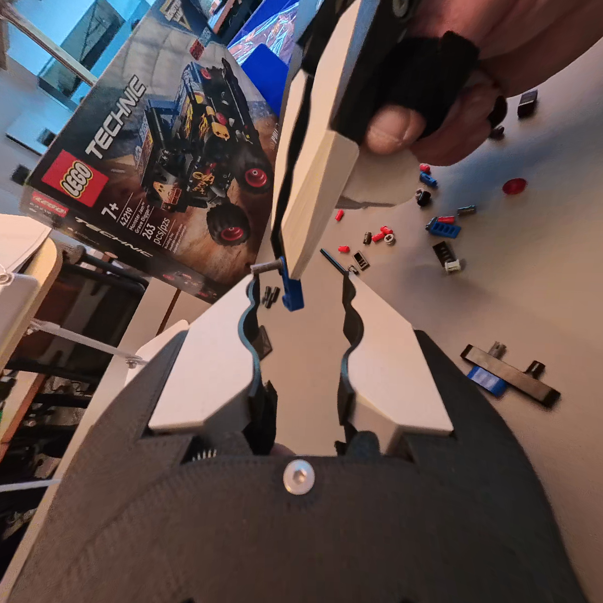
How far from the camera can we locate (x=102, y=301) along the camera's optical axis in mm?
1145

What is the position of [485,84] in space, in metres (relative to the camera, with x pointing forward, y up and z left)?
(0.120, 0.103, -0.088)

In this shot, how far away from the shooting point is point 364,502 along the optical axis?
0.046 meters

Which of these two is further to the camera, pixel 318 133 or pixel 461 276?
pixel 461 276

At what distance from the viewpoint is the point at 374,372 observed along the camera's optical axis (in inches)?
2.97

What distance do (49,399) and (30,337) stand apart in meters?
0.702

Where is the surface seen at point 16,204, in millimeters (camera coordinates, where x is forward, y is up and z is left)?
(4436, 1693, 4992)

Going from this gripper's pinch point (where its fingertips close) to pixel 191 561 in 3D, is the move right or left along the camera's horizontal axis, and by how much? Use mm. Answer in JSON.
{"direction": "left", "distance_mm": 17}

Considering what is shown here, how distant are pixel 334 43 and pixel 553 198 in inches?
5.68

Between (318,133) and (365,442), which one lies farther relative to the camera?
(318,133)

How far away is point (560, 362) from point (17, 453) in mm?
2259

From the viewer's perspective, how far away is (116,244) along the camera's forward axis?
0.227 meters

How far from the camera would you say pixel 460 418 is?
0.063 m

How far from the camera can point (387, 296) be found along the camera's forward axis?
0.184 metres

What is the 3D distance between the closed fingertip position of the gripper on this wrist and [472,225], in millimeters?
118

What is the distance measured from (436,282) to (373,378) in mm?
119

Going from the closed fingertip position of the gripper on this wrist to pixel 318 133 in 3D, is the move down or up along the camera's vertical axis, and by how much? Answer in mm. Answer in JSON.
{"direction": "up", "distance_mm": 49}

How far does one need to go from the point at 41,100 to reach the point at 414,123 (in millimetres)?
8046

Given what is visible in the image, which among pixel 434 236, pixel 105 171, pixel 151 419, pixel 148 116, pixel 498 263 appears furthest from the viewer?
pixel 148 116

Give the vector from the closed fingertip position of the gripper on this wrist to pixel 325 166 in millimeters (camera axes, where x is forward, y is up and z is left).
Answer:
(-55, 36, -9)

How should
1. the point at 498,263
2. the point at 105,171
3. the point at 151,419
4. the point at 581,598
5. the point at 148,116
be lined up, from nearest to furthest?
1. the point at 581,598
2. the point at 151,419
3. the point at 498,263
4. the point at 105,171
5. the point at 148,116

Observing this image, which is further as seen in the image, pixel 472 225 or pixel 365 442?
pixel 472 225

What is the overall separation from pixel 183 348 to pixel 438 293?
151mm

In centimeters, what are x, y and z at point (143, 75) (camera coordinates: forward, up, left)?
(22.3, 20.0, 13.9)

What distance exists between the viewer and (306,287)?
0.240 m

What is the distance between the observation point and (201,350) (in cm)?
8.3

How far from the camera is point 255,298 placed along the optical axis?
0.404 feet
